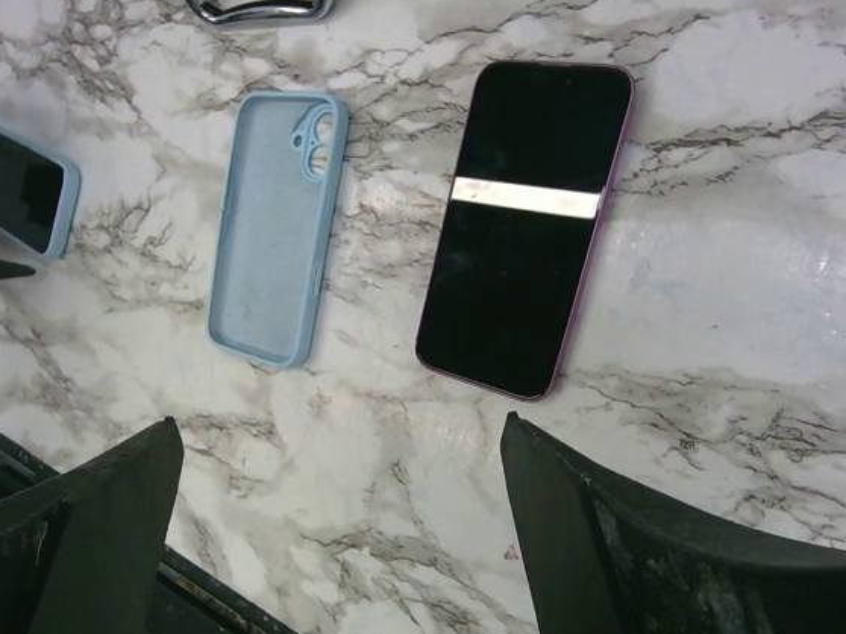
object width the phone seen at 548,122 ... 0.068 meters
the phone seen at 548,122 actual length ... 0.143 meters
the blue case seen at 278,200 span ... 0.153 meters
